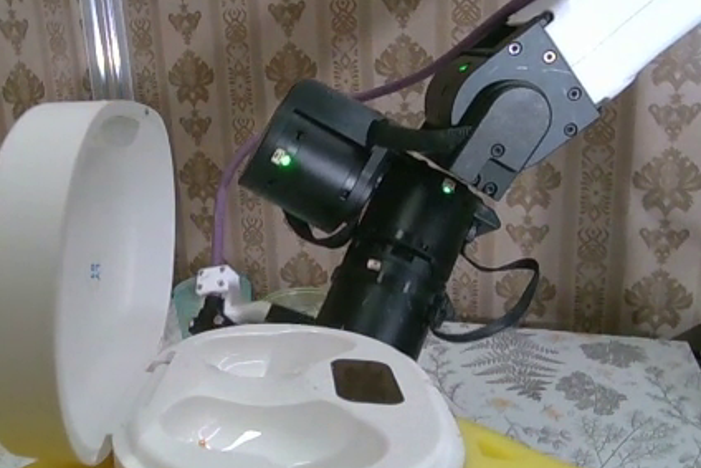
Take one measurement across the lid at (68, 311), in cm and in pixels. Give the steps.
True size ≈ 3.5 cm
Endpoints: (58, 458), (83, 103)
Size in the image = √((83 - 58)² + (458 - 103)²) = 356 px
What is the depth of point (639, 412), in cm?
55.1
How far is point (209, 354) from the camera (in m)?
0.087
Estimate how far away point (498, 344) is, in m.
0.690
